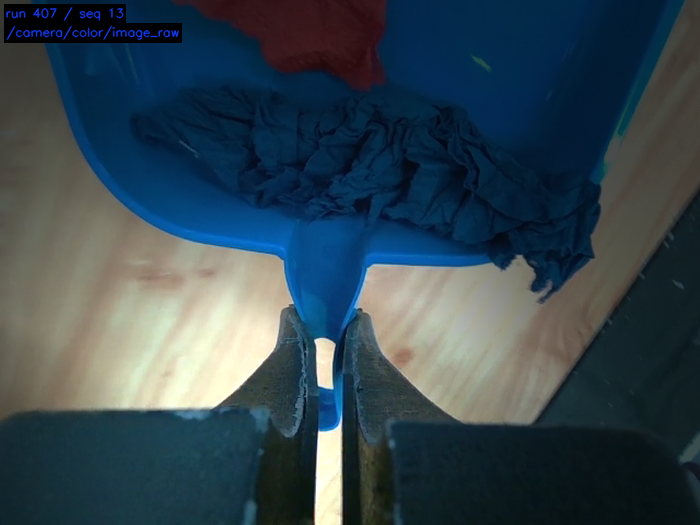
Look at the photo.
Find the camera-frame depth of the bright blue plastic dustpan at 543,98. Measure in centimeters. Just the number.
11.4
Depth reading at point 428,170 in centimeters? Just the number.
12.1
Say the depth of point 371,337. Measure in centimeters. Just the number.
11.8
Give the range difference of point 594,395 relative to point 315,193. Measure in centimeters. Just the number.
22.1
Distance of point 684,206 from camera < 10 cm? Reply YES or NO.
NO
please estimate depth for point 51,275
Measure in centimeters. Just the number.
28.6
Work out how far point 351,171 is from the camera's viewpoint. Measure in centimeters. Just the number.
12.4
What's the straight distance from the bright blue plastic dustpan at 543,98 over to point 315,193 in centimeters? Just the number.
6.0
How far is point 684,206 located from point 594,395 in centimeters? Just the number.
14.5
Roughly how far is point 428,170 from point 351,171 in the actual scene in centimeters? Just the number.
2.0
